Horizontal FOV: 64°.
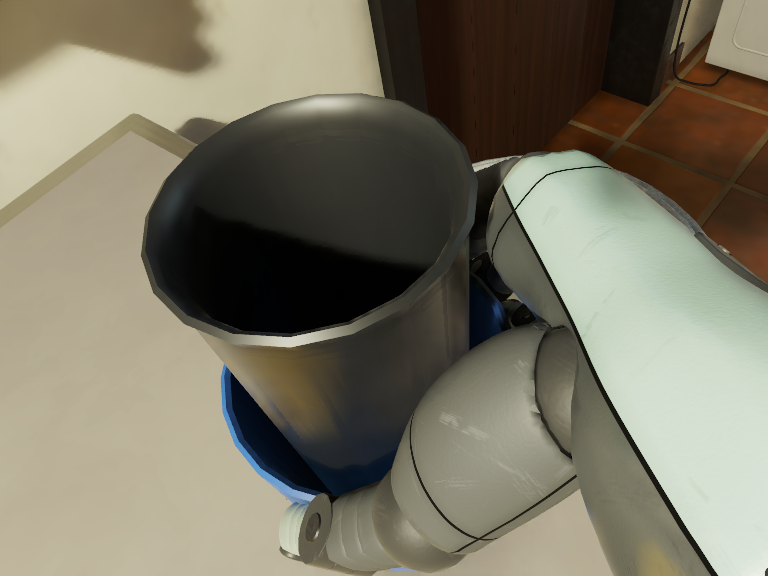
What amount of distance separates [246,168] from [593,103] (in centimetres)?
174.4

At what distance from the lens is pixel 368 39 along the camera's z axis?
0.77 meters

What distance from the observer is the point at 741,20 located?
62.06 inches

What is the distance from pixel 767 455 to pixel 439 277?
5.9cm

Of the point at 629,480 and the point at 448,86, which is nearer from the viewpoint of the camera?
the point at 629,480

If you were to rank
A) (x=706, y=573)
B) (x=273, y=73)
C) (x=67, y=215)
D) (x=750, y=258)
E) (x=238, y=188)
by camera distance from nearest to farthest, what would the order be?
(x=706, y=573)
(x=238, y=188)
(x=67, y=215)
(x=273, y=73)
(x=750, y=258)

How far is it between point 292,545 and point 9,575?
22.7 cm

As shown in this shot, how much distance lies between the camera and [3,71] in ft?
1.59

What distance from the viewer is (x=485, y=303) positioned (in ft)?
0.62

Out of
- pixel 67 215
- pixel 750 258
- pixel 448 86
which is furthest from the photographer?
pixel 750 258

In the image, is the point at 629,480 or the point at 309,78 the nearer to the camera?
the point at 629,480

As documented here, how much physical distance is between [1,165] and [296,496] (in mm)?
494

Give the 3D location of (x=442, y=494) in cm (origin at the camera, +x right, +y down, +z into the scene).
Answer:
(1.0, 3.6, 10.7)

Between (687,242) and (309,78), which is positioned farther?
(309,78)

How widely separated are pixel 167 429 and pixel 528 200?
27.7 cm

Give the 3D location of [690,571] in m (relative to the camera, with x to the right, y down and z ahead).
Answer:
(0.034, 0.032, 0.068)

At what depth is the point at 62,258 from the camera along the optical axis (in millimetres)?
429

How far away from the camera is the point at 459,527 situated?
109 millimetres

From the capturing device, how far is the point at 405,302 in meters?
0.11

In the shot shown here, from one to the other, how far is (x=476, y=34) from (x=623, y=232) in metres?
1.15

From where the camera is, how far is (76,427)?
0.35 m

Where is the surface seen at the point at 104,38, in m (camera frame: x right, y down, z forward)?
(-0.242, -0.216, 0.531)

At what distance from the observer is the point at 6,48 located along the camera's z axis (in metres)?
0.48
